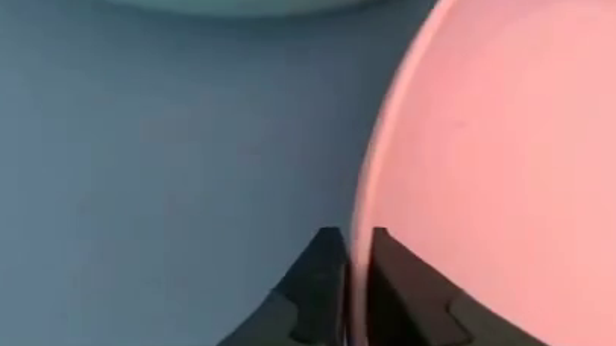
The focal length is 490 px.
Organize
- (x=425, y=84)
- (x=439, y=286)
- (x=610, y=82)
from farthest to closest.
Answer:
(x=610, y=82), (x=425, y=84), (x=439, y=286)

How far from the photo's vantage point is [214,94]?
14.2 cm

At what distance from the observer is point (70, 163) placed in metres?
0.136

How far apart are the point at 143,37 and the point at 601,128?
0.134 meters

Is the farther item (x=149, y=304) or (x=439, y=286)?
(x=149, y=304)

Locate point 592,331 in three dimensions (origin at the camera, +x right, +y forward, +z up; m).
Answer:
(0.081, 0.139, -0.045)

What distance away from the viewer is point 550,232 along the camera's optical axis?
135mm

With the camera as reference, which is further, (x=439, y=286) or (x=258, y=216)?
(x=258, y=216)

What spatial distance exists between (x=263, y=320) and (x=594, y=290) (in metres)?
0.117

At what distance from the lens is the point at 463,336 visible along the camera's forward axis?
0.201ft

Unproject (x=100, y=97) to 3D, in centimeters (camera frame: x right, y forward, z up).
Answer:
(-5.8, 13.8, 2.1)

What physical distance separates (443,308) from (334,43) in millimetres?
99

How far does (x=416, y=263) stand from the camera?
83mm

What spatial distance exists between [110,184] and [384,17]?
94mm

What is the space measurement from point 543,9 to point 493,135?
3.7 centimetres

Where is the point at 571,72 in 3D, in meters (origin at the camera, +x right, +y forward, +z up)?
(0.073, 0.137, 0.028)

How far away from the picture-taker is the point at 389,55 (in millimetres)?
150

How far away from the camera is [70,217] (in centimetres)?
13.5

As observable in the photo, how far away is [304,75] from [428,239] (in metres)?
0.060

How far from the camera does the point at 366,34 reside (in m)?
0.150

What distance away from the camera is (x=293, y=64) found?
14.6 cm

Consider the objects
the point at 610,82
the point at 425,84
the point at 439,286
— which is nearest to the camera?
the point at 439,286

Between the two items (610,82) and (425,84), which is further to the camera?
(610,82)
